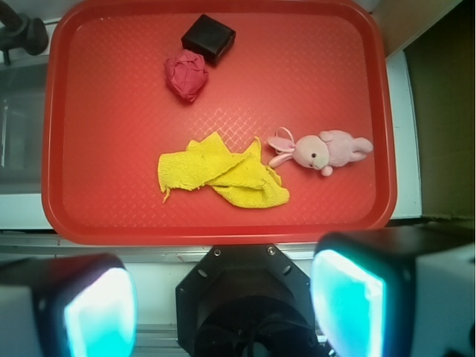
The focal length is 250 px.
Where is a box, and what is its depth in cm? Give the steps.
Position in the image: (209, 38)
Endpoints: (190, 27), (227, 50)
Size in the image = √((227 − 190)² + (50 − 27)²) = 44 px
True size ≈ 5.0 cm
Depth = focal length × true size ÷ size in the image = 250 × 5.0 ÷ 44 = 28.4 cm
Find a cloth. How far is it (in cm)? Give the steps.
Position in the image: (222, 175)
Endpoints: (157, 164), (277, 174)
Size in the image = √((277 − 157)² + (174 − 164)²) = 120 px
True size ≈ 13.7 cm
Depth = focal length × true size ÷ size in the image = 250 × 13.7 ÷ 120 = 28.5 cm
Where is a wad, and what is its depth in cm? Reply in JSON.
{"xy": [187, 72], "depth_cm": 27.1}
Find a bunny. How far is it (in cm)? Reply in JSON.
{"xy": [322, 149], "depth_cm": 26.5}
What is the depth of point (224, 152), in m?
0.281
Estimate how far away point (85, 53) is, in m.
0.293
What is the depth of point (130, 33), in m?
0.295
